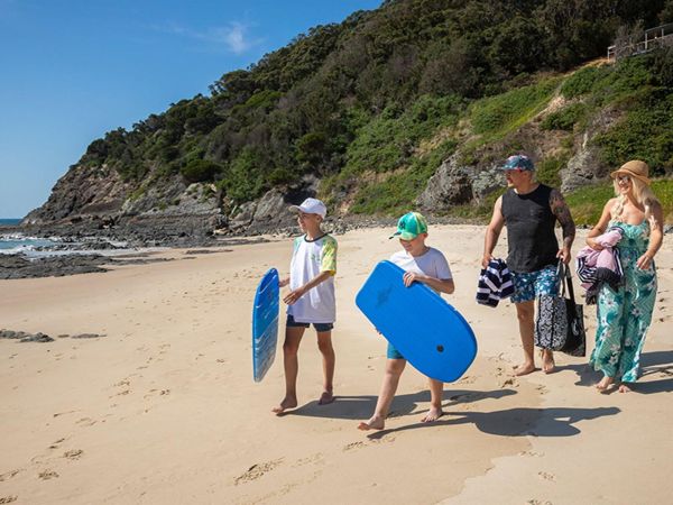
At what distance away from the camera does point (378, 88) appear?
39594mm

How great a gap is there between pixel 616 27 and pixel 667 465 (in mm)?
34572

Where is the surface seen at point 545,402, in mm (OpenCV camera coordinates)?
(1457, 1043, 3949)

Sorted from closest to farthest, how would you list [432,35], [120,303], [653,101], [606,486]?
1. [606,486]
2. [120,303]
3. [653,101]
4. [432,35]

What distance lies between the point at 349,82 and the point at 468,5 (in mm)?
11525

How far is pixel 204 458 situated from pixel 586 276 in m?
2.91

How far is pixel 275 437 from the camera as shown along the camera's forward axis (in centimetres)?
371

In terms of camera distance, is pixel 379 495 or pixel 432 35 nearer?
pixel 379 495

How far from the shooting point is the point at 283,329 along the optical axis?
723cm

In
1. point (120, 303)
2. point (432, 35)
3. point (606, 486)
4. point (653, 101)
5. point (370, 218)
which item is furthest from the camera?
point (432, 35)

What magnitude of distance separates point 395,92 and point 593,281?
35.7 meters

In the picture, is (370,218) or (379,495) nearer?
(379,495)

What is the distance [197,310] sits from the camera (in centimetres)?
880

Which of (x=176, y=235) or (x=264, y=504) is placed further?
(x=176, y=235)

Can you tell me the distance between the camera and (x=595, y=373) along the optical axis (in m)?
4.48

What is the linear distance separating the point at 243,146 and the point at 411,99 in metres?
17.2

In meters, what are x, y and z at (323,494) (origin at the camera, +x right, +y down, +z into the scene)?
(-0.06, 1.19, 2.80)

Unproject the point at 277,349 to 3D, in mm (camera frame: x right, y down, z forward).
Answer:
(-650, 1070, 6254)

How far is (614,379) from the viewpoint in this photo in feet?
13.4

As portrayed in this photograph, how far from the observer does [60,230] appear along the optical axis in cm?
4497

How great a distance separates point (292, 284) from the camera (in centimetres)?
420

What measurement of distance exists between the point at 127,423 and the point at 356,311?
3.91 meters

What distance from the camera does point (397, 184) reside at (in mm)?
30922
